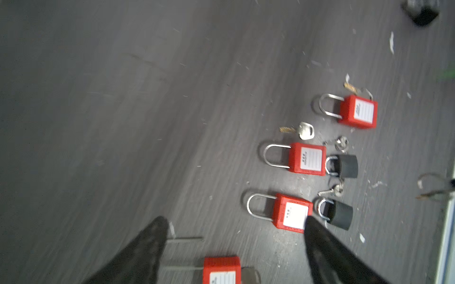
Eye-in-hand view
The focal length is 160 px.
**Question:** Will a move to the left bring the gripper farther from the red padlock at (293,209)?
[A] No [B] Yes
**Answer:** [B]

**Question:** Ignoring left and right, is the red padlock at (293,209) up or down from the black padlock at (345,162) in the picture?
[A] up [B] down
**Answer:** [B]

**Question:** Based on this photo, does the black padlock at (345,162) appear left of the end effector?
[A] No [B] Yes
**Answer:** [A]

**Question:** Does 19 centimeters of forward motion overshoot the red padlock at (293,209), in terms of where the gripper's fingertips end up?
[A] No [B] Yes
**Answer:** [B]

